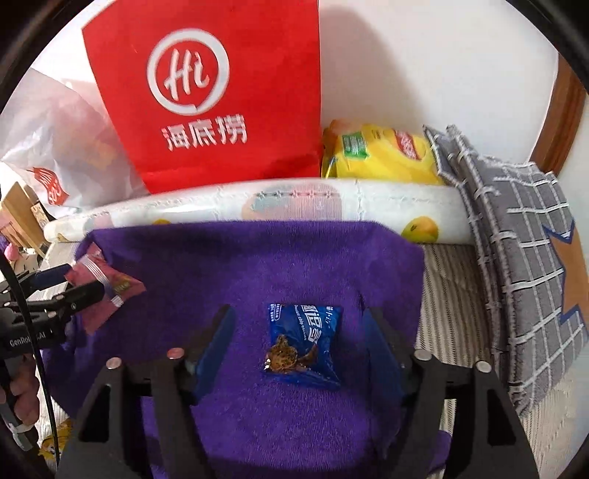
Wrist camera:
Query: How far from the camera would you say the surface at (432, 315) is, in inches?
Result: The depth is 6.5 in.
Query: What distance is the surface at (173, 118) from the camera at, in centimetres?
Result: About 16.5 cm.
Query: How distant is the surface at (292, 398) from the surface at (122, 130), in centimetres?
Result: Around 30.5 cm.
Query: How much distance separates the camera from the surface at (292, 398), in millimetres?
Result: 130 mm.
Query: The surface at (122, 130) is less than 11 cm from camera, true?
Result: No
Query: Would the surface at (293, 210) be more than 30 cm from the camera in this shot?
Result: No
